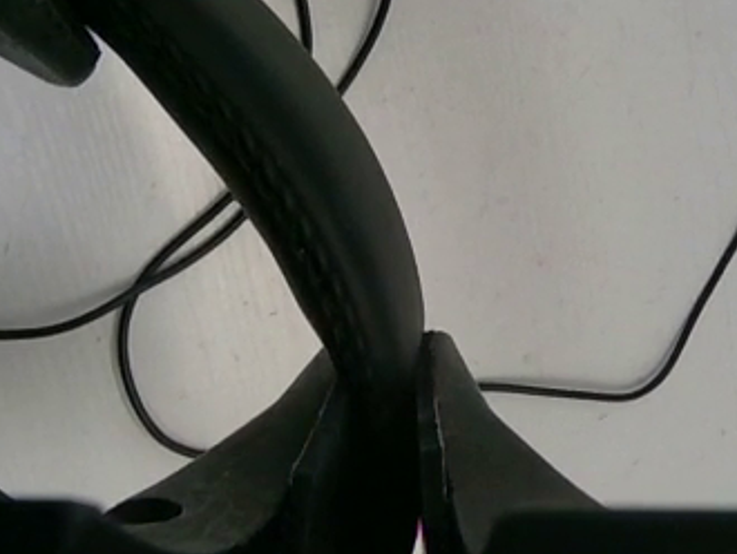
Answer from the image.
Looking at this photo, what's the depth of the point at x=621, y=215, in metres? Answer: 0.353 metres
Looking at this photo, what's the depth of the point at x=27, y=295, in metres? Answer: 0.290 metres
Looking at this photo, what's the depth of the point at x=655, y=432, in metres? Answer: 0.383 metres
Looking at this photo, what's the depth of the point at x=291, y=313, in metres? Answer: 0.318 metres
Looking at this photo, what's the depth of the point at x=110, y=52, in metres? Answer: 0.280 metres
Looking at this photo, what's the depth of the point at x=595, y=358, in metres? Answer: 0.364 metres
